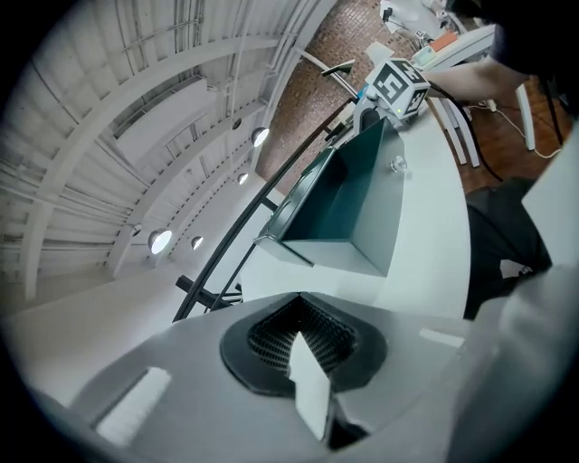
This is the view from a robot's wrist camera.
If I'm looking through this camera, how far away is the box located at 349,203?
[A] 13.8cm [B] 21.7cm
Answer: B
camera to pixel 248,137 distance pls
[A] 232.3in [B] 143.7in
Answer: B
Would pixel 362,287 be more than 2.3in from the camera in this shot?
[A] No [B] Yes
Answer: B
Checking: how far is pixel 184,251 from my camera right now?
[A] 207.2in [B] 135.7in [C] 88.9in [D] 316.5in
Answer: B
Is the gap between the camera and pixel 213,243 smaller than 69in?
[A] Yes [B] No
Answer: B
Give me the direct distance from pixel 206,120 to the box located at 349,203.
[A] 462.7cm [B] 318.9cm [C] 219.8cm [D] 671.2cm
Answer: B
